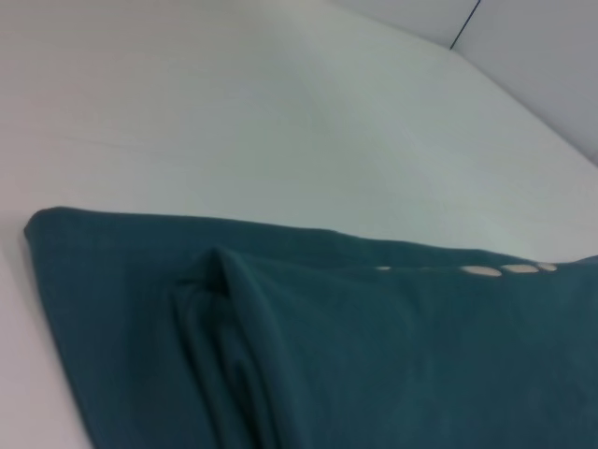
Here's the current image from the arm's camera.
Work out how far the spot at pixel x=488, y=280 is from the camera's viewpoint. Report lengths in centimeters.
The spot at pixel x=488, y=280 appears at a camera distance of 42.2 centimeters.

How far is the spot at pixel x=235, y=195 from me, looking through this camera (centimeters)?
The distance from the camera to the spot at pixel x=235, y=195 is 36.8 centimeters.

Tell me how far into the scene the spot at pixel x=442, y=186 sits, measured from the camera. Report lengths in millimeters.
The camera is separated from the spot at pixel x=442, y=186 by 544 millimeters.

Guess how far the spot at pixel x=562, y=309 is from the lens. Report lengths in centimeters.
Measured from the camera, the spot at pixel x=562, y=309 is 42.8 centimeters away.

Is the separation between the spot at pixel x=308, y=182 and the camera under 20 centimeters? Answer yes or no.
No

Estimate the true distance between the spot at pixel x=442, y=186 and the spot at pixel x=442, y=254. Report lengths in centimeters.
As the crow flies, the spot at pixel x=442, y=186 to the spot at pixel x=442, y=254 is 13.7 centimeters.

